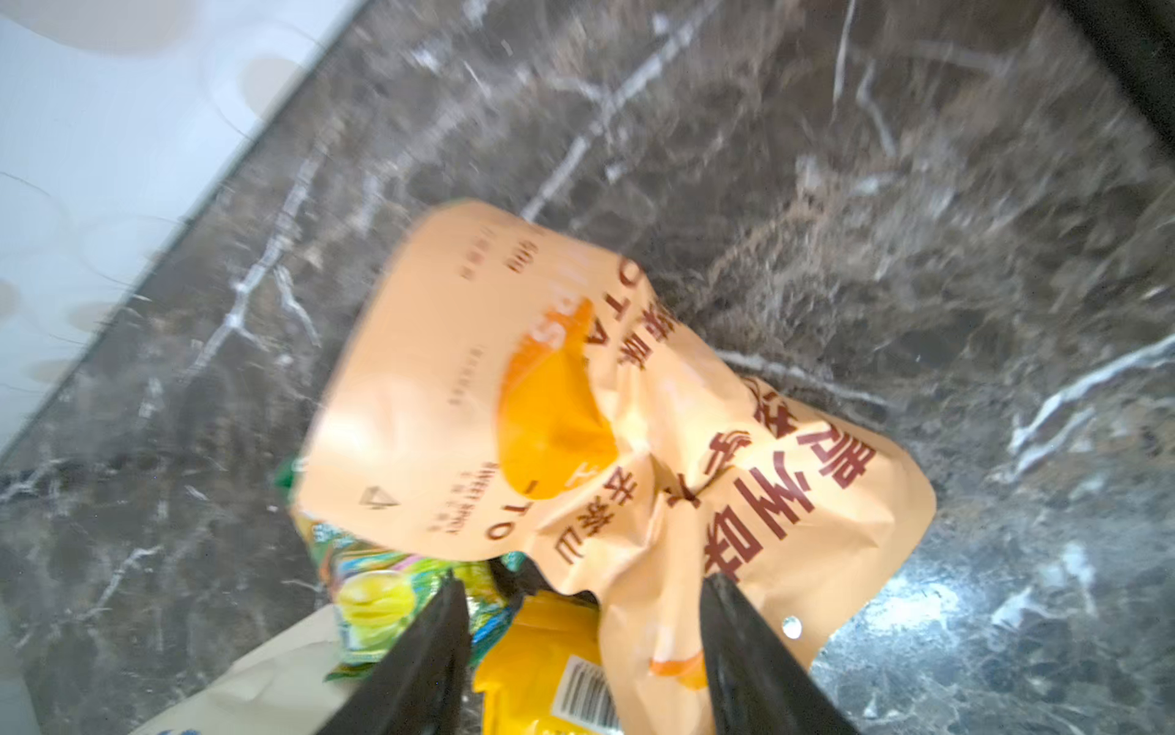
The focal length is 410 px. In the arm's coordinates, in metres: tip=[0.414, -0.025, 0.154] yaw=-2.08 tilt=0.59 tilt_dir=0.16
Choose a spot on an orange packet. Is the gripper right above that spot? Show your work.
Orange packet: at (536, 419)
Where the gripper would land: (659, 490)
Error right in the image ≈ -0.043 m
Error up in the image ≈ 0.028 m
Image right, in the arm's axes = (cos(yaw), sin(yaw)) = (cos(-2.08), sin(-2.08)) = (-0.487, -0.873)
Image up, in the arm's axes = (-sin(yaw), cos(yaw)) = (0.873, -0.487)
Move = error right × image right + error up × image up = -0.043 × (-0.487, -0.873) + 0.028 × (0.873, -0.487) = (0.045, 0.024) m
Goal = tip + move = (0.414, -0.025) + (0.045, 0.024) = (0.459, -0.001) m
Length of the move = √(0.045² + 0.024²) = 0.051 m
Lined up (within 0.02 m)? 0.051 ≥ 0.02, so no
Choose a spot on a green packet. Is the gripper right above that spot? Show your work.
Green packet: at (381, 583)
Where the gripper would land: (659, 490)
Error right in the image ≈ -0.166 m
Error up in the image ≈ -0.072 m
Image right, in the arm's axes = (cos(yaw), sin(yaw)) = (cos(-2.08), sin(-2.08)) = (-0.487, -0.873)
Image up, in the arm's axes = (-sin(yaw), cos(yaw)) = (0.873, -0.487)
Move = error right × image right + error up × image up = -0.166 × (-0.487, -0.873) + (-0.072) × (0.873, -0.487) = (0.018, 0.180) m
Goal = tip + move = (0.414, -0.025) + (0.018, 0.180) = (0.432, 0.155) m
Length of the move = √(0.018² + 0.180²) = 0.181 m
Lined up (within 0.02 m)? 0.181 ≥ 0.02, so no
